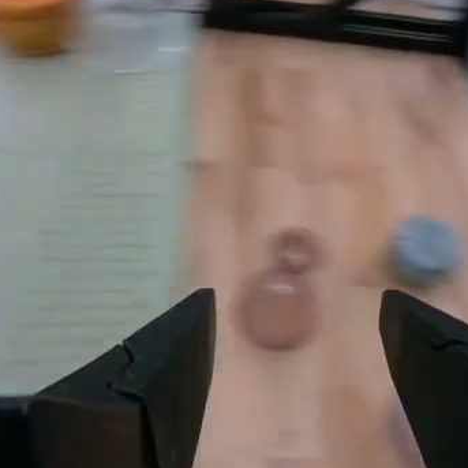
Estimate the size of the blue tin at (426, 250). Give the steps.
True size ~ 6.3 cm
Edges: (415, 287), (436, 219)
Apparent size = sqrt((436 - 415)**2 + (287 - 219)**2) = 71 px
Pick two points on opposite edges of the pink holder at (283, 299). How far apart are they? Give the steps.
True size ~ 6.1 cm
Edges: (246, 285), (315, 292)
Apparent size = sqrt((315 - 246)**2 + (292 - 285)**2) = 69 px
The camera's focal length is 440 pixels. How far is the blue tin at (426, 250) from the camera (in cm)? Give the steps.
Distance = focal length * true size / apparent size = 440 * 6.3 / 71 = 39.0 cm
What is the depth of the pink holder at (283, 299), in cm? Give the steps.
Distance = focal length * true size / apparent size = 440 * 6.1 / 69 = 38.9 cm
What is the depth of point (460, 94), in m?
0.64
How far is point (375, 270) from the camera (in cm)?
41.5
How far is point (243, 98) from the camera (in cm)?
54.9
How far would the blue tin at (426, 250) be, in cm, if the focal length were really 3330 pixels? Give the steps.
Distance = focal length * true size / apparent size = 3330 * 6.3 / 71 = 295.5 cm
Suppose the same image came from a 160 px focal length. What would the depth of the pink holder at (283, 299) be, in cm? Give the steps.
Distance = focal length * true size / apparent size = 160 * 6.1 / 69 = 14.1 cm
